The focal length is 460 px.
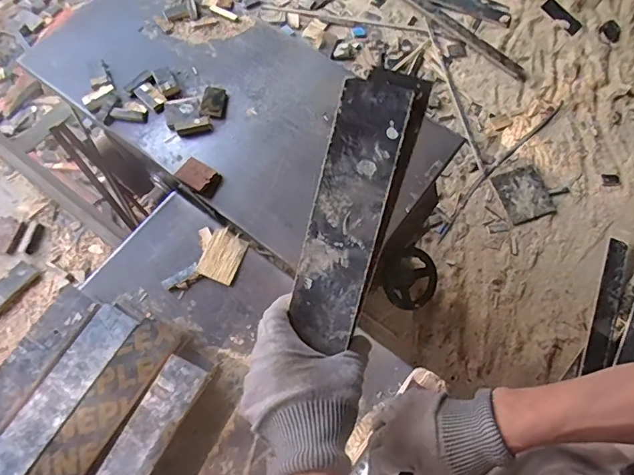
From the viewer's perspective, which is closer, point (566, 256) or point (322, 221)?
point (322, 221)

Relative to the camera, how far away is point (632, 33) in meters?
1.948

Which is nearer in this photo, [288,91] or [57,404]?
[57,404]

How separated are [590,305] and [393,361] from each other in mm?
1086

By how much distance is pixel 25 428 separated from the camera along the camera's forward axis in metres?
0.662

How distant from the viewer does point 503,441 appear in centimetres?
39.7

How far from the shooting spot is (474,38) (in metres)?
1.871

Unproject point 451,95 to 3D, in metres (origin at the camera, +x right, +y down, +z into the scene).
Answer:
(0.533, -0.559, 1.797)

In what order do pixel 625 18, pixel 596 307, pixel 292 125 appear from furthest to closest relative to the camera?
pixel 625 18, pixel 596 307, pixel 292 125

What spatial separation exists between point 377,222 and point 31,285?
0.738m

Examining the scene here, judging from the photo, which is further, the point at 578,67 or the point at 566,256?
the point at 578,67

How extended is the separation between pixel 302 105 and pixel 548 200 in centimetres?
115.3

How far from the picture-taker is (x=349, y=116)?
40.2 centimetres

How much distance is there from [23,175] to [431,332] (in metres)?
1.104

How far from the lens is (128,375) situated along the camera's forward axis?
67.7 centimetres

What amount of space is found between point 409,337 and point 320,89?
2.592 ft

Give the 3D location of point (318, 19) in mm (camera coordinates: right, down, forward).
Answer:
(8, -873, 1863)

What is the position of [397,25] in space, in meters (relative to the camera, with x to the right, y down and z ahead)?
(0.332, -0.876, 1.894)

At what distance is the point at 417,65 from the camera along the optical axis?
1.830m

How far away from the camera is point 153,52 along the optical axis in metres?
0.949

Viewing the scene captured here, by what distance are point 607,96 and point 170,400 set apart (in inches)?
78.11

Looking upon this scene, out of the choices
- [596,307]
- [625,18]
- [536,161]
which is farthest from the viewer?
[625,18]

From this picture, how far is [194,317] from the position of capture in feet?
2.485
